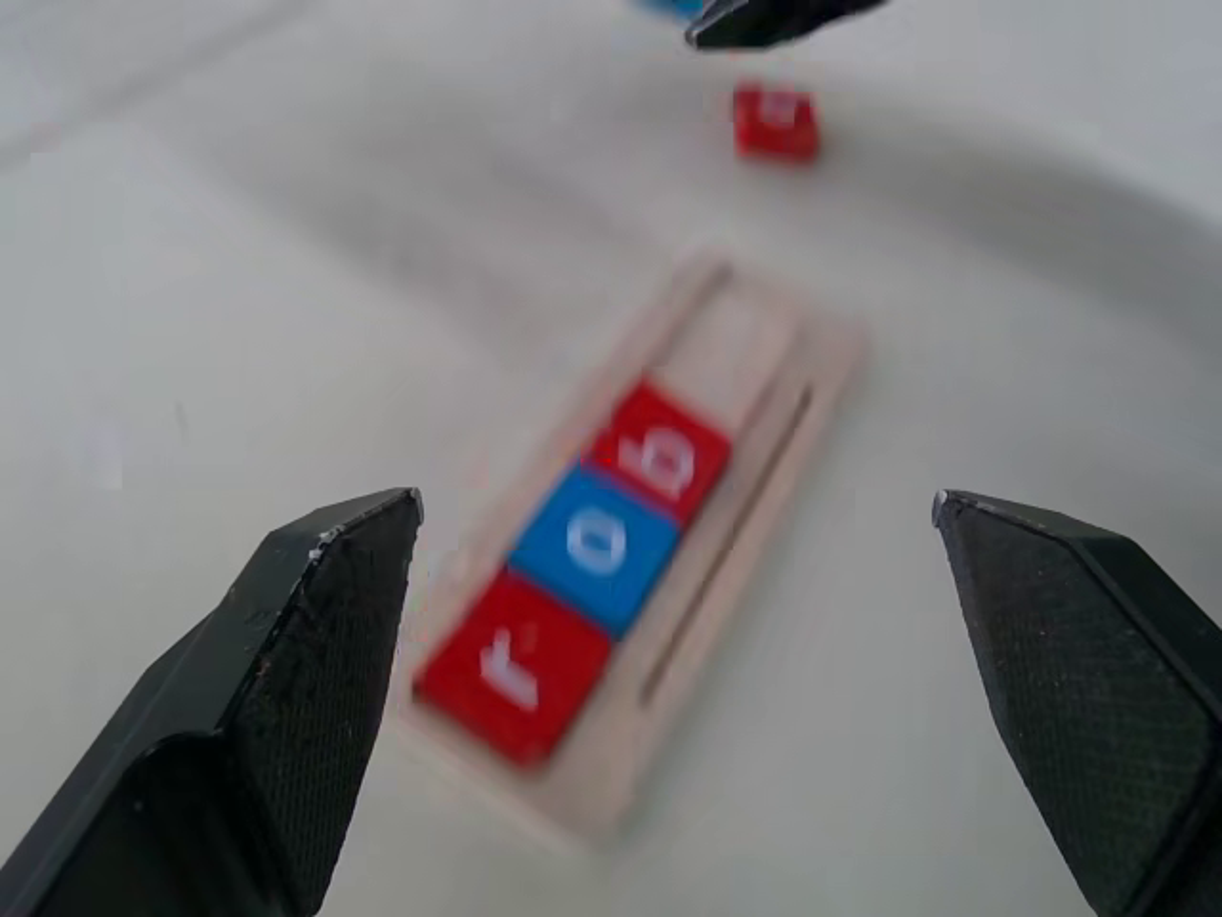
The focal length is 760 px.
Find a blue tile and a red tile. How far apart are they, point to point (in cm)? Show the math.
Blue tile: at (596, 545), depth: about 18.0 cm
Red tile: at (516, 673), depth: about 16.2 cm
Difference in the image plane: about 3.1 cm
Depth difference = 18.0 - 16.2 = 1.8 cm
Straight-line distance = sqrt(difference in the image plane^2 + depth difference^2) = sqrt(3.1^2 + 1.8^2) = 3.6 cm
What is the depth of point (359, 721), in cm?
8.0
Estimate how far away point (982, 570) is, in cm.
9.2
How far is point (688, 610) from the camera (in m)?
0.182
